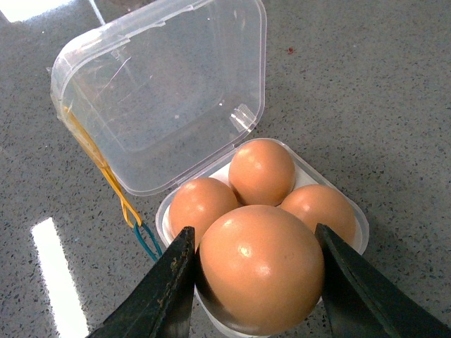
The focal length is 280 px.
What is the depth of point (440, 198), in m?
0.192
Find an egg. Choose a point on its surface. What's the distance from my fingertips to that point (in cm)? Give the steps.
Where the fingertips would meet: at (248, 235), depth ≈ 10.0 cm
Egg: at (261, 277), depth ≈ 7.6 cm
Forward = object depth − fingertip depth = 7.6 − 10.0 = -2.4 cm
Right of the fingertips ≈ 0.2 cm
Down from the fingertips ≈ 0.6 cm
Straight-line distance = √(forward² + right² + down²) = √((-2.4)² + 0.2² + 0.6²) = 2.5 cm
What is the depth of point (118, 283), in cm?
19.1
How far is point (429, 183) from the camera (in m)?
0.199
